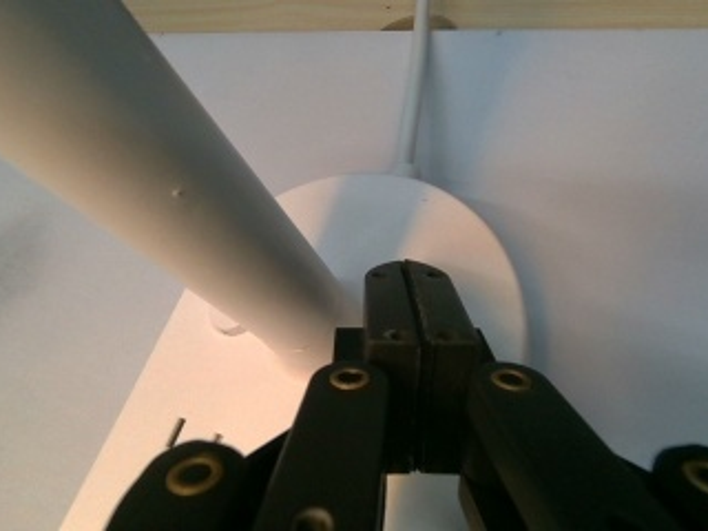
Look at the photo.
Point to the stem. Format: JSON -> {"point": [107, 142]}
depth from camera for point (565,361)
Give it in inches. Format: JSON -> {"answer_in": 5.4}
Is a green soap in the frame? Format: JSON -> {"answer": false}
